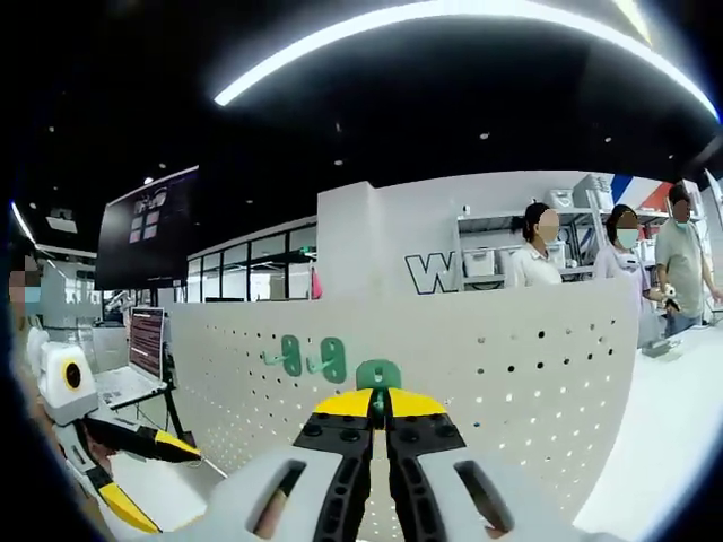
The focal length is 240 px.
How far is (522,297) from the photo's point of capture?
16.0cm

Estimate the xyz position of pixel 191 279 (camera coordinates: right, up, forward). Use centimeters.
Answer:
(-489.3, -7.0, 502.8)

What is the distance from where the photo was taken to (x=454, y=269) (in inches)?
100.77

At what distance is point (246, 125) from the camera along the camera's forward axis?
5.993ft

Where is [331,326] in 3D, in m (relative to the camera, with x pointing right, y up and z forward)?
(-0.039, -0.046, 0.214)

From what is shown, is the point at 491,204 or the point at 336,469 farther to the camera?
the point at 491,204

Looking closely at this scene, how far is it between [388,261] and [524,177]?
2007mm

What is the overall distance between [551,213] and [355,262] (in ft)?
6.875

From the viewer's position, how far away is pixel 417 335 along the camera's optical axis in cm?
18.7

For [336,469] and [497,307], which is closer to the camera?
[336,469]

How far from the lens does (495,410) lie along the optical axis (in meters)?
0.158

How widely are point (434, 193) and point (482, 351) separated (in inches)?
111.19

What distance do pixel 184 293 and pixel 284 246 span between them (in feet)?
11.843

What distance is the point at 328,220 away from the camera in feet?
9.651

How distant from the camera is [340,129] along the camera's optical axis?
6.882 feet

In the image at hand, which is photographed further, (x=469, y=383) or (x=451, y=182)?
(x=451, y=182)

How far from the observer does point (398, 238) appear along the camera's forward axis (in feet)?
9.246
